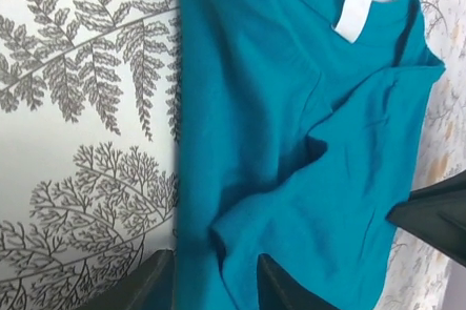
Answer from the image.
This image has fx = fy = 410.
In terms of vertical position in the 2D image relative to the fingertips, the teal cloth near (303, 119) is further up.
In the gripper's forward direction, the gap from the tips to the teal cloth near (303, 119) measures 7.3 centimeters.
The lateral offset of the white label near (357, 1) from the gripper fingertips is 7.1 centimeters right.
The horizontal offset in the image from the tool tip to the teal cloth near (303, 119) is 4.2 centimeters right.
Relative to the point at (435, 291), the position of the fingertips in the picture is higher.
